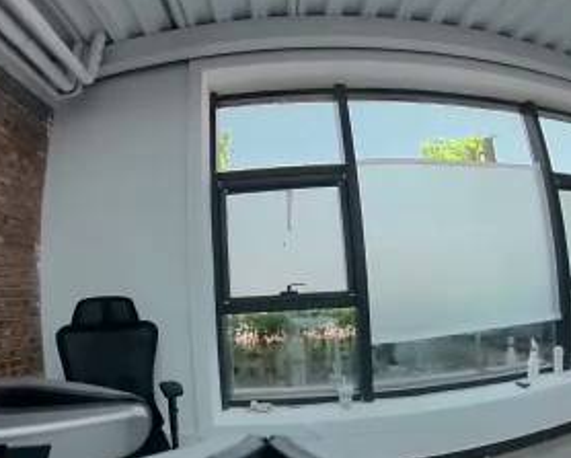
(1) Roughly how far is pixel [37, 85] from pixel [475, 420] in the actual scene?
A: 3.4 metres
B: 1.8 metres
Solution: A
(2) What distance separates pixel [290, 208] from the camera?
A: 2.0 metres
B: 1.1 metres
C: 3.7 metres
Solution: A
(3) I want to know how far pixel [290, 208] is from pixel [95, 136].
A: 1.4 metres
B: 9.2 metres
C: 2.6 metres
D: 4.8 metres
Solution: A
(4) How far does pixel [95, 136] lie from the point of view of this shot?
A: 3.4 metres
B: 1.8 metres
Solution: B
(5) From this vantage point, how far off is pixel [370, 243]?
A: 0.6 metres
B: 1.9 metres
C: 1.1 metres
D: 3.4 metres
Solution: B
